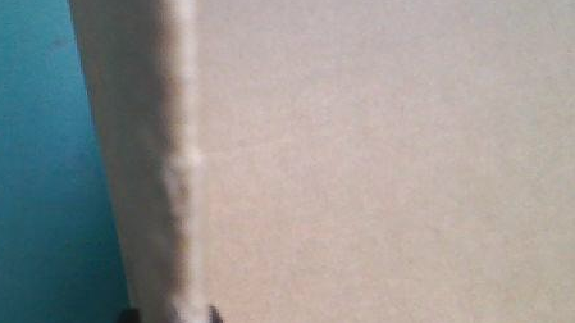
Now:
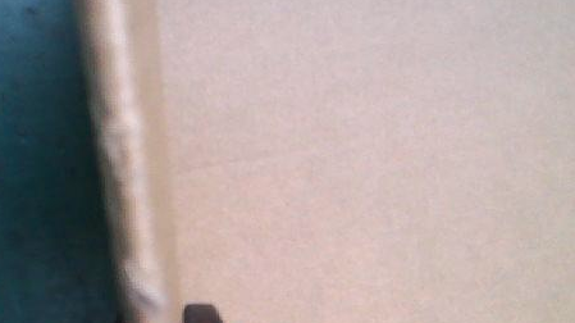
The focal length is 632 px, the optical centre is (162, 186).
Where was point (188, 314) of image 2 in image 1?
on the gripper
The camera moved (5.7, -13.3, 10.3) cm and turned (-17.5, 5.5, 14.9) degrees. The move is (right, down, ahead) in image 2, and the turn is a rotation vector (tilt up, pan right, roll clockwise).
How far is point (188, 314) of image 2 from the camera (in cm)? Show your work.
In image 1: it moves with the camera, so can't triangulate
Depth ≈ 11.1 cm
